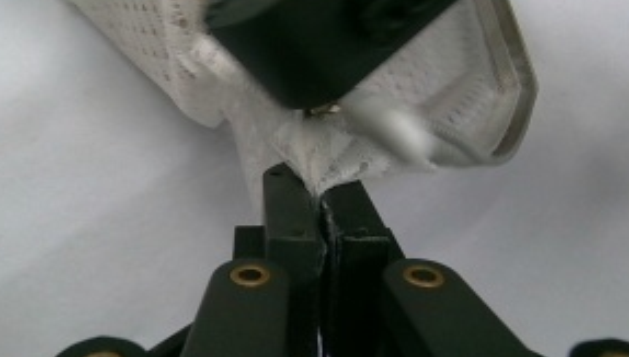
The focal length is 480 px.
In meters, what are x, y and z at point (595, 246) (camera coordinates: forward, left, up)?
(0.193, -0.106, -0.026)

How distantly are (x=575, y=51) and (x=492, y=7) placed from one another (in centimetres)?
5.3

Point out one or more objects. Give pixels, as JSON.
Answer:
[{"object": "mesh bag", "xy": [132, 7]}]

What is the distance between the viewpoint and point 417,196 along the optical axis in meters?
0.176

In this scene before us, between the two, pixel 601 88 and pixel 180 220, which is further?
pixel 601 88

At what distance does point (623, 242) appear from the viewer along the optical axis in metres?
0.198

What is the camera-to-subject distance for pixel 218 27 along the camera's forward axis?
68 mm

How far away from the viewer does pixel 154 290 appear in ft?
0.424

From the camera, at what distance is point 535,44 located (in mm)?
242

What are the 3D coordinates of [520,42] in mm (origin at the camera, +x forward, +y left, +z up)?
(227, -91, 61)

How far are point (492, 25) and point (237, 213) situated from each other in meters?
0.151

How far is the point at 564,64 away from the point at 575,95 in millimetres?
18

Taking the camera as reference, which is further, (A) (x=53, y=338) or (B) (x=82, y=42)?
(B) (x=82, y=42)

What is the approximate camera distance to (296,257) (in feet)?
0.254

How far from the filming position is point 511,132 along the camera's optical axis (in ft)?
0.659

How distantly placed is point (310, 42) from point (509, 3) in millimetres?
198

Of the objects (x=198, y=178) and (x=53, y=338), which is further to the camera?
(x=198, y=178)

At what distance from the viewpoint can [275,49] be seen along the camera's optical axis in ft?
0.221
